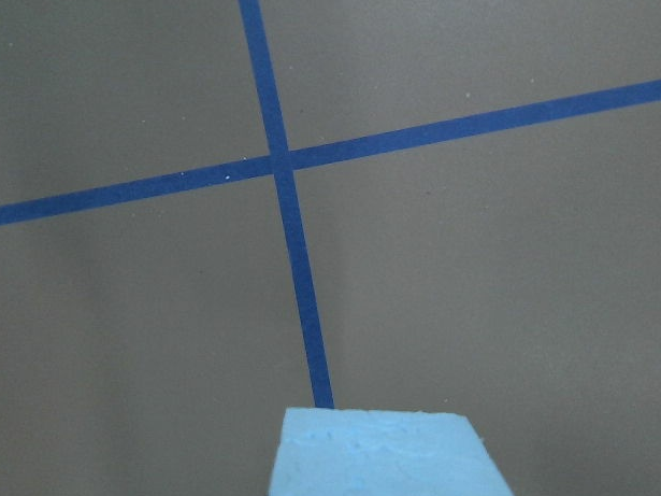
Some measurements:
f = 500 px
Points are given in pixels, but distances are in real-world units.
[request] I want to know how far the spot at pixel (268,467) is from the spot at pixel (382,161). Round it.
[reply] It's about 17 cm.
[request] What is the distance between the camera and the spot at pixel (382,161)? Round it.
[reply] About 25 cm from the camera.
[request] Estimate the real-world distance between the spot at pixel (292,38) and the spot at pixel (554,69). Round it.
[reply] They're about 13 cm apart.
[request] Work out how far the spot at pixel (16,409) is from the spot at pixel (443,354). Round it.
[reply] It comes to 23 cm.
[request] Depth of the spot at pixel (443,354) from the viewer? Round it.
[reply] Maybe 25 cm.
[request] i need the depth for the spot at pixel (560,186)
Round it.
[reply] Somewhere near 25 cm.
